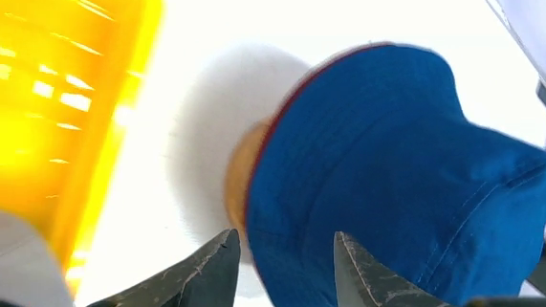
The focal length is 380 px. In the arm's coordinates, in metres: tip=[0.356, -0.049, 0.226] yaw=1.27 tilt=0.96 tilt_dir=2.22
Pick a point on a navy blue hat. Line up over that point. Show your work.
Navy blue hat: at (373, 155)
Spot straight below the gripper: (133, 186)
Error right in the picture ≈ 0.093 m
Error up in the picture ≈ 0.029 m
Picture right, in the arm's axes = (cos(yaw), sin(yaw)) = (cos(1.27), sin(1.27)) = (0.296, 0.955)
Picture up, in the arm's axes = (-sin(yaw), cos(yaw)) = (-0.955, 0.296)
Move = error right · picture right + error up · picture up = 0.093 · (0.296, 0.955) + 0.029 · (-0.955, 0.296) = (0.000, 0.097) m
Target = tip + move = (0.356, -0.049) + (0.000, 0.097) = (0.356, 0.048) m
Distance to move = √(0.000² + 0.097²) = 0.097 m
Lined up before moving (within 0.02 m)? 0.097 ≥ 0.02, so no
